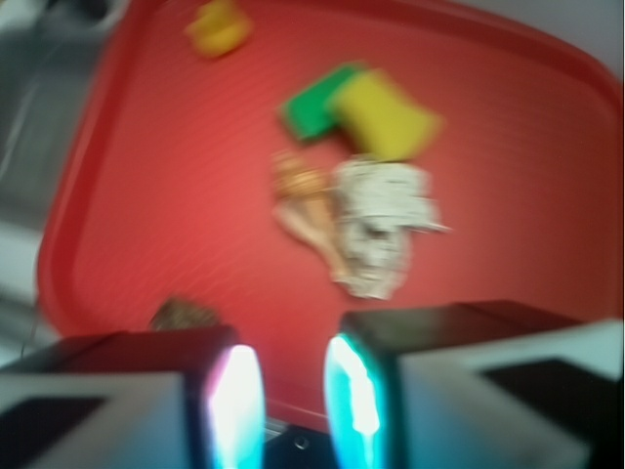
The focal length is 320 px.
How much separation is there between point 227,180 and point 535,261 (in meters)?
0.21

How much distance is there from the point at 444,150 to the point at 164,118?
19.2 centimetres

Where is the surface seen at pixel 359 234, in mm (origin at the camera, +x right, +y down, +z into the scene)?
(36, -3, 184)

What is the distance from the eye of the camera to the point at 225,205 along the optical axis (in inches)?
8.24

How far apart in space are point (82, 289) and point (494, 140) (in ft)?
0.96

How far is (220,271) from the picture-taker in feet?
0.67

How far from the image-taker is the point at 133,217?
21.0 centimetres

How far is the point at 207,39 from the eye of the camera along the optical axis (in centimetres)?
21.6

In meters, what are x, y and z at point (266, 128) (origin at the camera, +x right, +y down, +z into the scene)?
(-0.021, -0.074, 0.216)

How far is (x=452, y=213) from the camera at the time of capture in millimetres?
206

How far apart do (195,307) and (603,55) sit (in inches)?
13.81

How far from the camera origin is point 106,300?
204 mm

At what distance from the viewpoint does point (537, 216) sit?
0.20 m

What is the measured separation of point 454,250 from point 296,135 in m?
0.13

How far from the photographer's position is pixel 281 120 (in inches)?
8.52

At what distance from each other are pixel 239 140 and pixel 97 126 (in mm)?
97

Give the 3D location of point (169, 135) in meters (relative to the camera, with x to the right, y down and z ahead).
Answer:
(-0.087, -0.071, 0.216)

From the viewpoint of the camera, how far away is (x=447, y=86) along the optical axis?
0.22m
